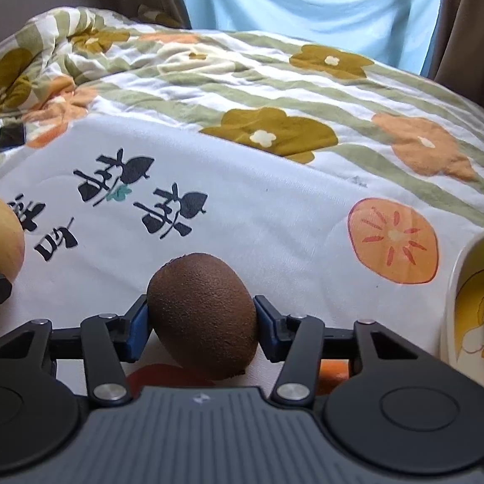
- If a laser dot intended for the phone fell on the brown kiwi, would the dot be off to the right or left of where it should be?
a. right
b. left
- a
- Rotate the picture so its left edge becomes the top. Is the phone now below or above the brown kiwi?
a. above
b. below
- a
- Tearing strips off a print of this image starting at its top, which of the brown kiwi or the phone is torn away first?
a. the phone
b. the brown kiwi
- a
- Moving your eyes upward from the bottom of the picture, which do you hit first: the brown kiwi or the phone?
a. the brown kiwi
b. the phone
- a
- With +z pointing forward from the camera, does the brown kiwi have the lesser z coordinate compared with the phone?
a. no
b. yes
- b
